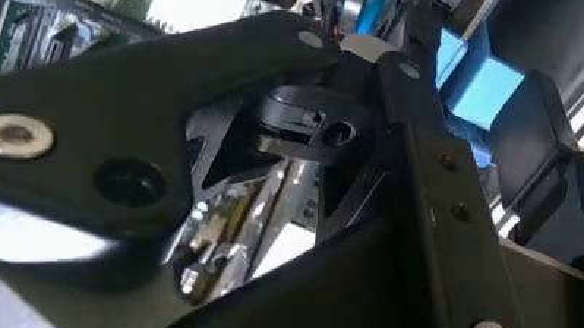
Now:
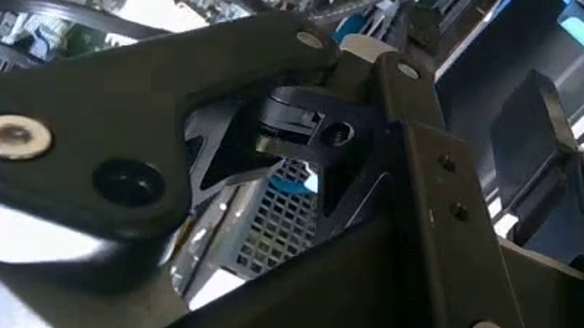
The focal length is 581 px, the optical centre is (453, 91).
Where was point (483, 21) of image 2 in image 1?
out of view
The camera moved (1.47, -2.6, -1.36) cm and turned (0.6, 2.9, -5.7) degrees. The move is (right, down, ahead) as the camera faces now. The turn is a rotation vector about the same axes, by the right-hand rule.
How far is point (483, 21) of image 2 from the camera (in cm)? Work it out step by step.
Match in image 1: out of view, so can't triangulate
Depth ~ 20.5 cm
